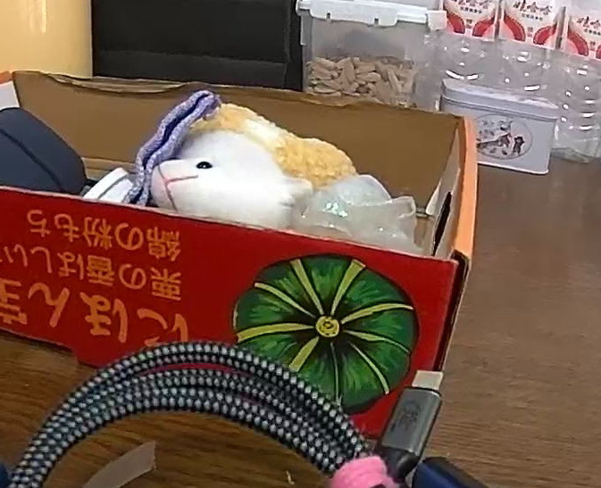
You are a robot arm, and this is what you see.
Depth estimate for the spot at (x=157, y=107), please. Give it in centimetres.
43.9 cm

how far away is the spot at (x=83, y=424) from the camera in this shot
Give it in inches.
5.3 in

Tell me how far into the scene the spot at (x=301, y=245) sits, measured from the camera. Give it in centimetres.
19.9 cm

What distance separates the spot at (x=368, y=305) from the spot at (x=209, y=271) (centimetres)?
5.1 cm

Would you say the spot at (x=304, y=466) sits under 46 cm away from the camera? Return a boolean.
True

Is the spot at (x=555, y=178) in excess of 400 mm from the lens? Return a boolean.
True

